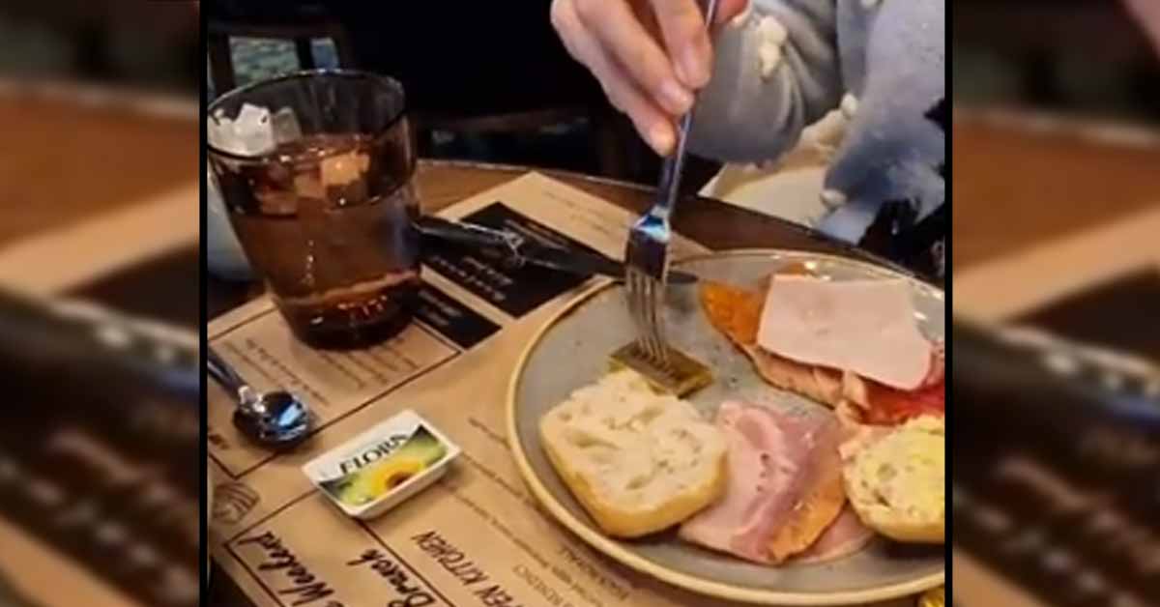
Judge whether the drinking glass at pixel [323, 200] lies more than 150 cm away from the camera. True or false?
False.
Is the camera more than 100 cm away from the pink deli meat slice at pixel [761, 477]? True or false?
False.
I'd like the distance from the camera to the pat of butter at pixel [383, 466].
About 86.4 cm.
the depth at the buttered bread slice at pixel [634, 455]?
About 85.0 cm.
camera to the spot at pixel [788, 351] distance pls
About 90.1 cm.
Between the spot at pixel [281, 423] and the spot at pixel [532, 72], how much farther out is the latter?
About 14.2 cm.
